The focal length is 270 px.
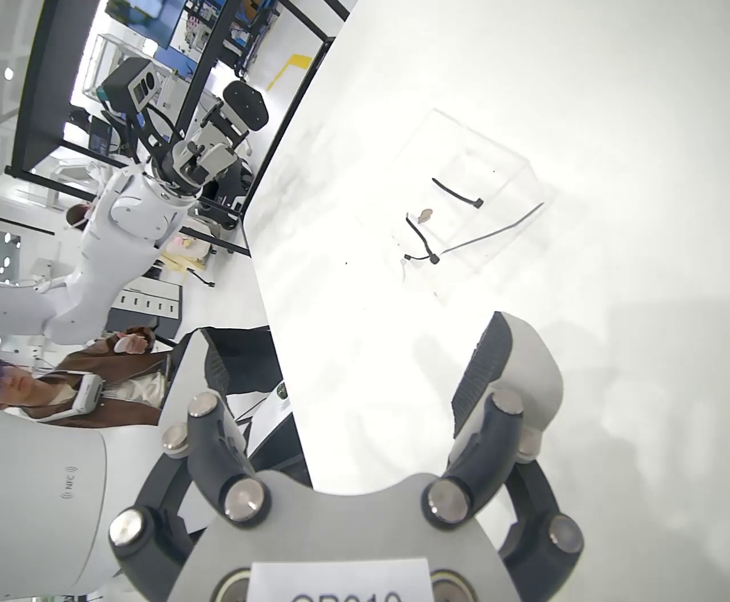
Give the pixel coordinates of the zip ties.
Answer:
[457,194]

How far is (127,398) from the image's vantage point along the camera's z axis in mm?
981

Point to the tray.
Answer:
(473,144)

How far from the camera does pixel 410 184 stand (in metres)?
0.247

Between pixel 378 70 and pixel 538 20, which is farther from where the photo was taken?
pixel 378 70

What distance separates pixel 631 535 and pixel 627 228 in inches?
5.65

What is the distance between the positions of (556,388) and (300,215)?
14.41 inches

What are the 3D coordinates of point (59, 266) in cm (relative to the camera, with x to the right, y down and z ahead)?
(-358.2, -28.1, 305.3)

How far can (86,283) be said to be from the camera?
439mm

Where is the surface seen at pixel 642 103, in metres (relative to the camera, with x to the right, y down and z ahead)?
(0.156, -0.102, 0.132)

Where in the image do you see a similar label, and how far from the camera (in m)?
[343,582], 0.042 m

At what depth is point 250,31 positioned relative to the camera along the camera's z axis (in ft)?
8.968

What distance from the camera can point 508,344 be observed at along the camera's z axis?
0.085 m

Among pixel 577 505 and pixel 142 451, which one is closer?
pixel 577 505

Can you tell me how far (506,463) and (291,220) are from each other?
395mm

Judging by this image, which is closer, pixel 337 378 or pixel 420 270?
pixel 420 270

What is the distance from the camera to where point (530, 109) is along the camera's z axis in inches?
7.06

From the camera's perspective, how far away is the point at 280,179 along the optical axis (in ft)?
1.524

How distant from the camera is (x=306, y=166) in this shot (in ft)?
1.329

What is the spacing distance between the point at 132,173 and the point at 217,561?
0.470 m
